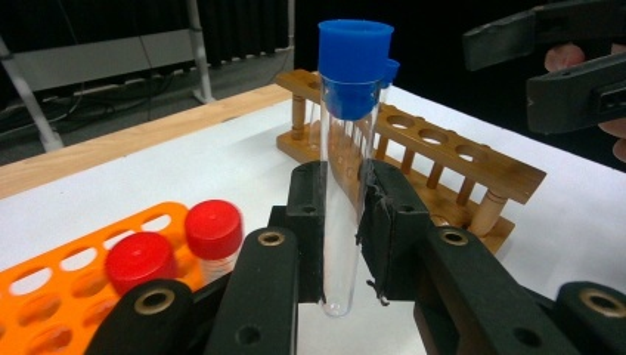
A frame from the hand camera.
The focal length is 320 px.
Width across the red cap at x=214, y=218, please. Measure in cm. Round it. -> 2
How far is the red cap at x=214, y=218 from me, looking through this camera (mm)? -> 115
